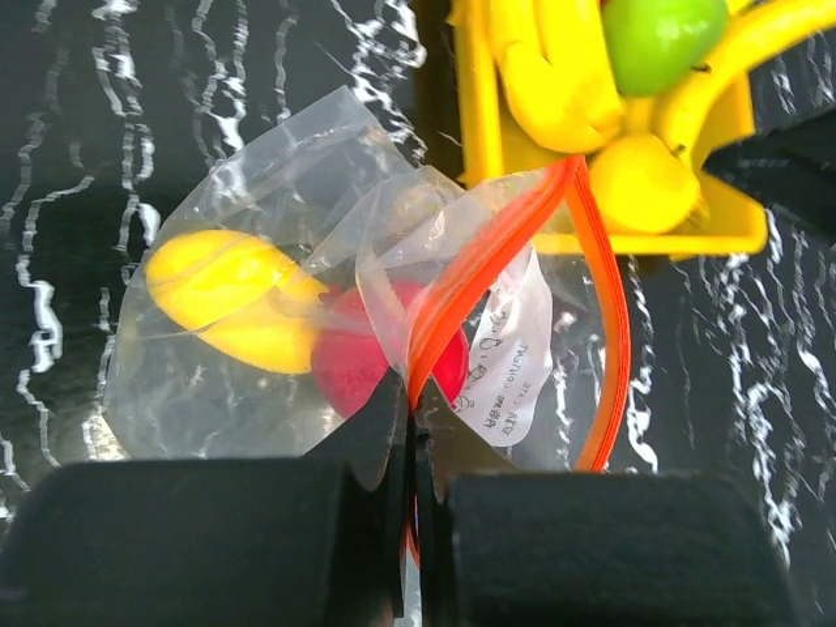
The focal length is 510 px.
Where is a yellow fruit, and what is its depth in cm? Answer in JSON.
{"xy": [645, 192], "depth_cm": 35.9}
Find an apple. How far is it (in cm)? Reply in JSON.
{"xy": [657, 38], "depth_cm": 31.9}
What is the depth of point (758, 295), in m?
0.481
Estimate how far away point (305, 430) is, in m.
0.323
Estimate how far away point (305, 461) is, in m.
0.036
